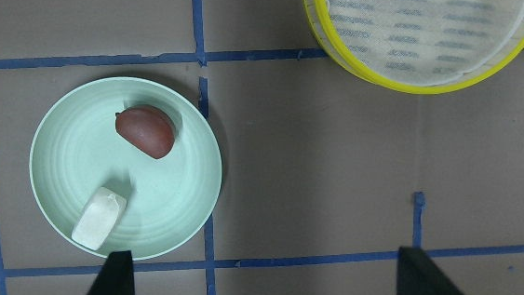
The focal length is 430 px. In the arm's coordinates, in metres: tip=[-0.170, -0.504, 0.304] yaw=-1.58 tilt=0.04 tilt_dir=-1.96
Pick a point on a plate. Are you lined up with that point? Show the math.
Plate: pixel (181, 190)
Where the gripper would land: (232, 123)
Error right in the picture ≈ -0.059 m
Error up in the picture ≈ -0.074 m
Picture right, in the arm's axes = (cos(yaw), sin(yaw)) = (cos(-1.58), sin(-1.58)) = (-0.009, -1.000)
Picture up, in the arm's axes = (-sin(yaw), cos(yaw)) = (1.000, -0.009)
Move = error right × picture right + error up × picture up = -0.059 × (-0.009, -1.000) + (-0.074) × (1.000, -0.009) = (-0.073, 0.060) m
New position = tip + move = (-0.170, -0.504) + (-0.073, 0.060) = (-0.243, -0.444) m
Length of the move = √((-0.073)² + 0.060²) = 0.094 m
Lined up (within 0.02 m)? 0.094 ≥ 0.02, so no
